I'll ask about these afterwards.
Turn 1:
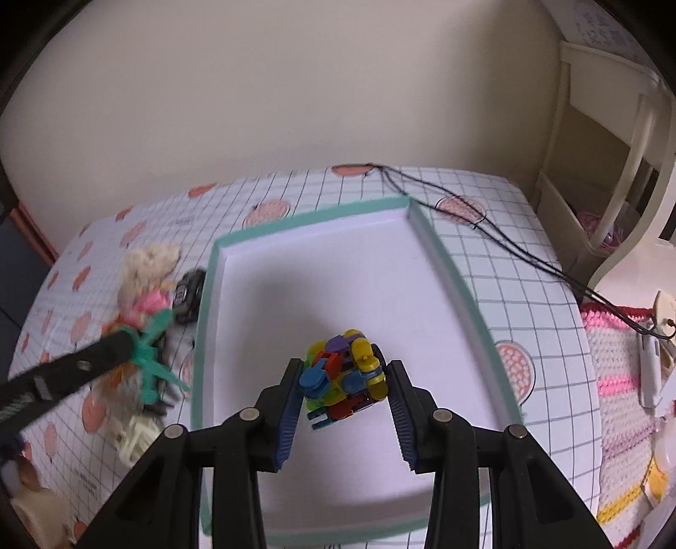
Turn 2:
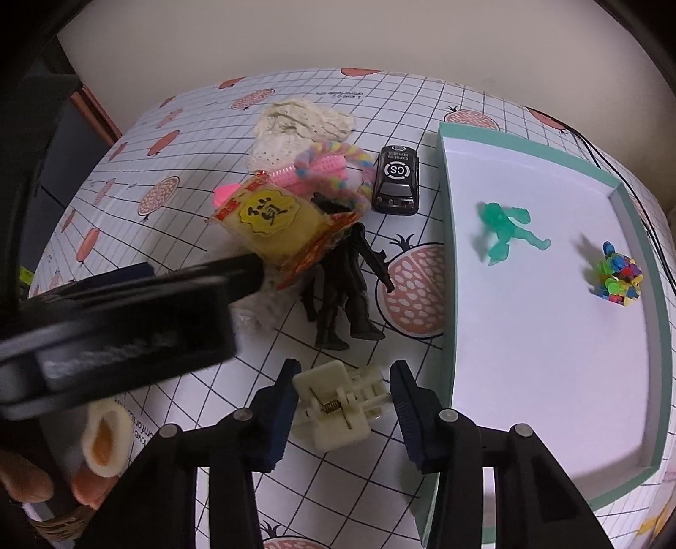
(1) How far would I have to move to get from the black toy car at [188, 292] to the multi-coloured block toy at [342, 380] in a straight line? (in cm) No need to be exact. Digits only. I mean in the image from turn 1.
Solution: 20
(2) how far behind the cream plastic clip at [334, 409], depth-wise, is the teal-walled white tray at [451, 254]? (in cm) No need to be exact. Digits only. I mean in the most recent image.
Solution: 3
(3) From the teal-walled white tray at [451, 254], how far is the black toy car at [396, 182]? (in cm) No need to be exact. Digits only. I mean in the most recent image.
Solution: 6
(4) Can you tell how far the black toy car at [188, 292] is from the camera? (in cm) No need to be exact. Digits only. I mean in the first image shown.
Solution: 23
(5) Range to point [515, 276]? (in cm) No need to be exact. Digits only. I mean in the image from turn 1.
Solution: 23
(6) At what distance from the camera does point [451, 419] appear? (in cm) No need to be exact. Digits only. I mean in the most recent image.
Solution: 7
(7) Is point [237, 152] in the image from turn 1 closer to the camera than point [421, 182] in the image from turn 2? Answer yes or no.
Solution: No
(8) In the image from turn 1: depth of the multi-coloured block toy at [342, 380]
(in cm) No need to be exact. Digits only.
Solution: 11
